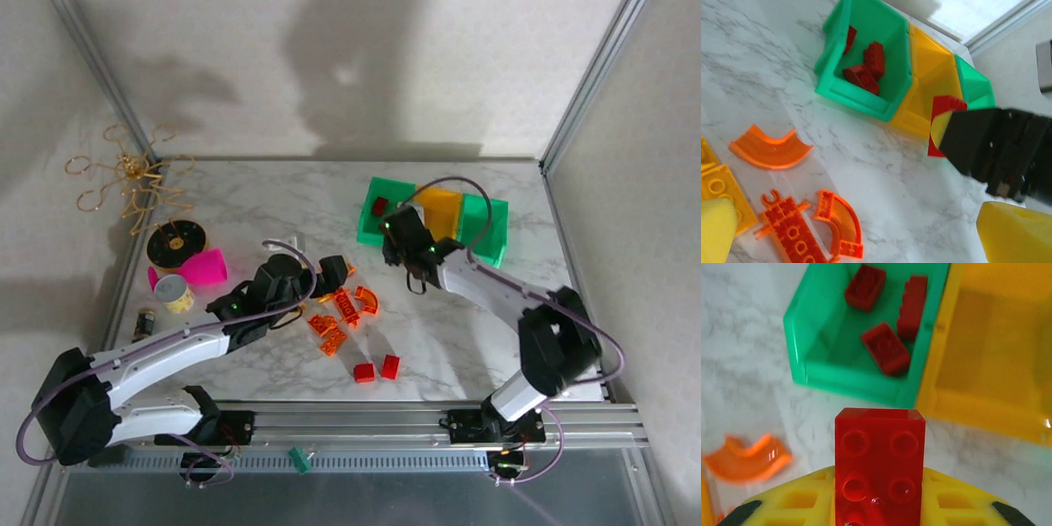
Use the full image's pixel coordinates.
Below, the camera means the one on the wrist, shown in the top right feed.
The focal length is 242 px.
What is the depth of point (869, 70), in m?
0.38
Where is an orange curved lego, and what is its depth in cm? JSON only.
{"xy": [772, 148], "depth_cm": 25.9}
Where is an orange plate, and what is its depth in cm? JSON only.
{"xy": [796, 243], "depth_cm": 23.0}
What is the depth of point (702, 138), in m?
0.23
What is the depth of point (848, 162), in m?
0.33
